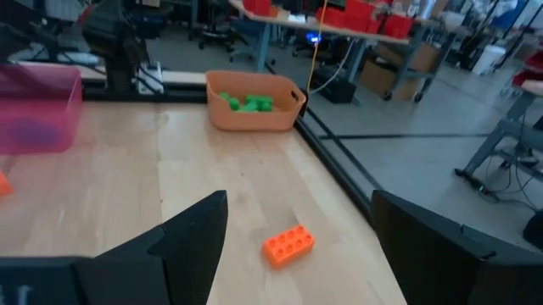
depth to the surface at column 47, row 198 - 343 mm.
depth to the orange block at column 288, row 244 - 338 mm.
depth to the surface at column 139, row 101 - 578 mm.
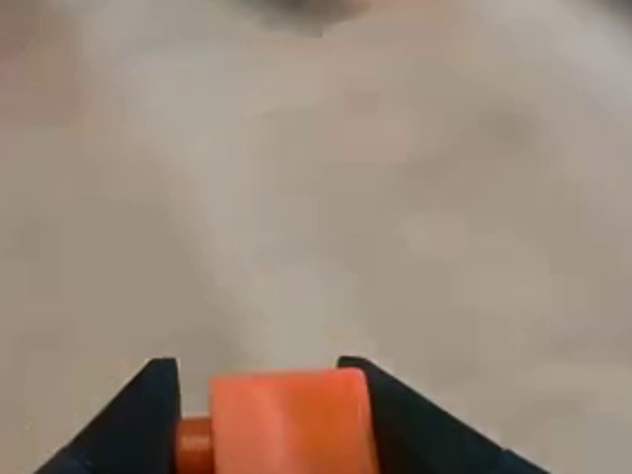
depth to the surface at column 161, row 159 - 384 mm.
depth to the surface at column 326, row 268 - 331 mm.
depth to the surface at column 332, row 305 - 315 mm.
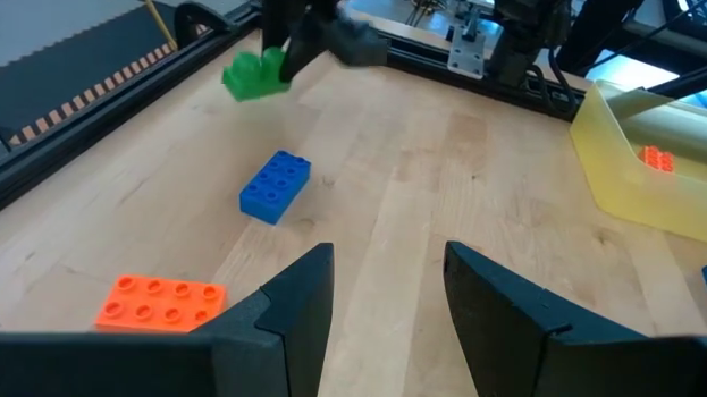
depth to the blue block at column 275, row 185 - 292 mm.
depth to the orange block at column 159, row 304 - 211 mm.
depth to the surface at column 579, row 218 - 361 mm.
